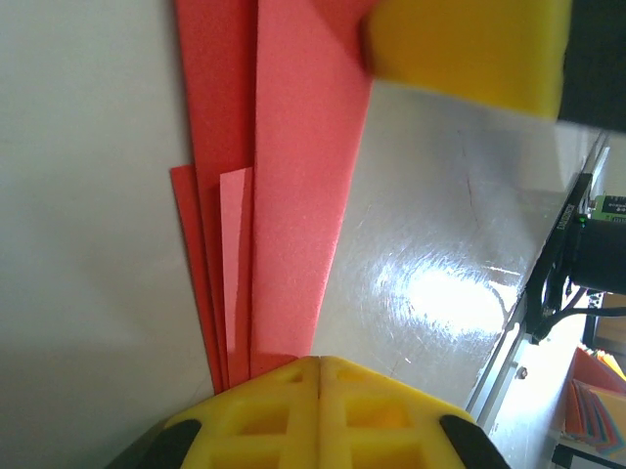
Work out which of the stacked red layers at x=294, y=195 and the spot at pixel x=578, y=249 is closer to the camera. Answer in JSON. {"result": "stacked red layers at x=294, y=195"}
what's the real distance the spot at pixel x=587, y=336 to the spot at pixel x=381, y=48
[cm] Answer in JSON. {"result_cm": 84.8}
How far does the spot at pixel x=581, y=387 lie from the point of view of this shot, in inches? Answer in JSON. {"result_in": 24.4}
